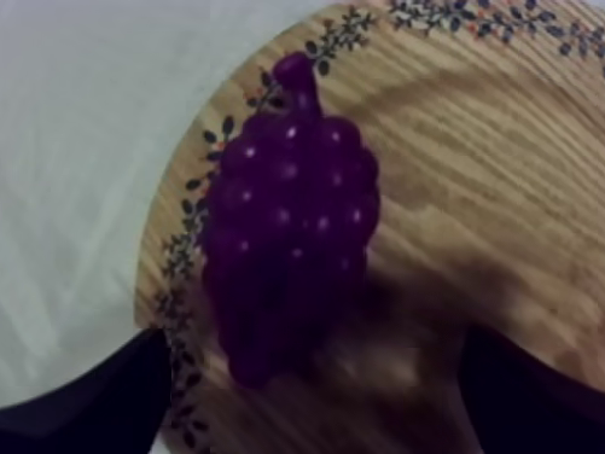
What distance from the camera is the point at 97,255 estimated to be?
25.7 cm

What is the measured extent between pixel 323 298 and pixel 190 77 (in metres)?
0.141

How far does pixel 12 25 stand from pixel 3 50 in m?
0.020

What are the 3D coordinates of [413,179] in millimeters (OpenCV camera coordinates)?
(51, -22, 211)

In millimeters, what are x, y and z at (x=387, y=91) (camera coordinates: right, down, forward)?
(40, -65, 214)

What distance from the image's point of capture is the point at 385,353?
0.696 feet

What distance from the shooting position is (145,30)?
0.847 ft

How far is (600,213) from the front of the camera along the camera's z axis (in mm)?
186

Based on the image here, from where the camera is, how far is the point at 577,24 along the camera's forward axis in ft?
0.614

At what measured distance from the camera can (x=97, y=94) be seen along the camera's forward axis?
0.263 metres

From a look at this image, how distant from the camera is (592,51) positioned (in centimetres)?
18.5

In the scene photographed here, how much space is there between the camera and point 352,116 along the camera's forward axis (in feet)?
0.711

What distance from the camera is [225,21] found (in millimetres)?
246

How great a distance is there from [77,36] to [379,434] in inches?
12.00

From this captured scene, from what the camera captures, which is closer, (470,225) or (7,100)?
(470,225)

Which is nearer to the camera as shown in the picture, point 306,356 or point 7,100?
point 306,356

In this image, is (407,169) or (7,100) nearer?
(407,169)

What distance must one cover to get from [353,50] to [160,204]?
4.98 inches

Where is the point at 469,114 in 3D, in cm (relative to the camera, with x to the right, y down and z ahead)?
(7.8, -5.3, 20.5)

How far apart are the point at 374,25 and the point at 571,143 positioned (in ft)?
0.362

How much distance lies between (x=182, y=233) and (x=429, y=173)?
126mm
